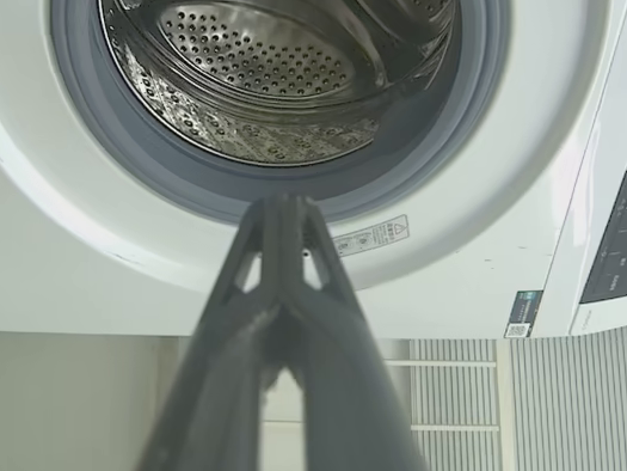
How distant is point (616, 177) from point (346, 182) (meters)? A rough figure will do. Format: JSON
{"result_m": 0.22}
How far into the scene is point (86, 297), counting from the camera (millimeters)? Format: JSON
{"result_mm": 587}
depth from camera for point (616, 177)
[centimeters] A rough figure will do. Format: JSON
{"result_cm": 49}
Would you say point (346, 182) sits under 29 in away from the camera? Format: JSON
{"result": true}
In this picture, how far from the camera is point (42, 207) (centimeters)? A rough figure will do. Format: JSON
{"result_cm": 51}
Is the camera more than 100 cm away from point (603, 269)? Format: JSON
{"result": false}
